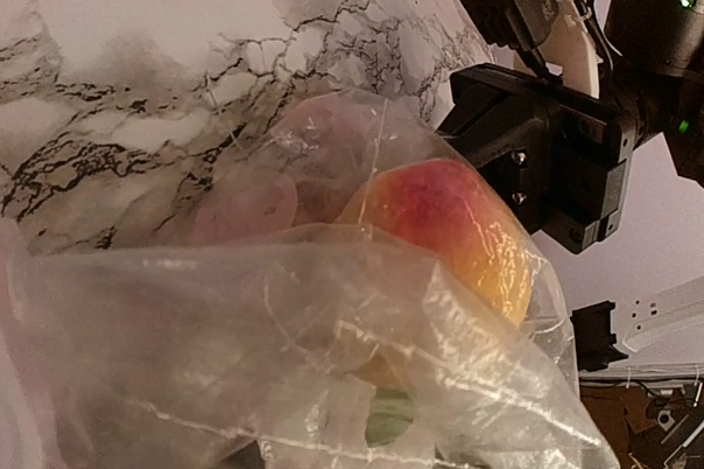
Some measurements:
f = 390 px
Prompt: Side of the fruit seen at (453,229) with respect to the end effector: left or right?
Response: Right!

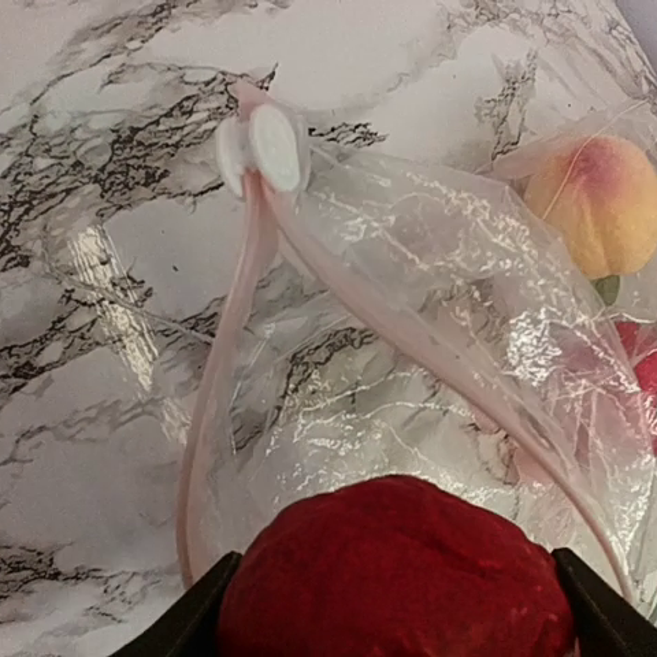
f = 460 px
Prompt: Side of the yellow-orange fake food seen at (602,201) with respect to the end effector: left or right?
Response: Right!

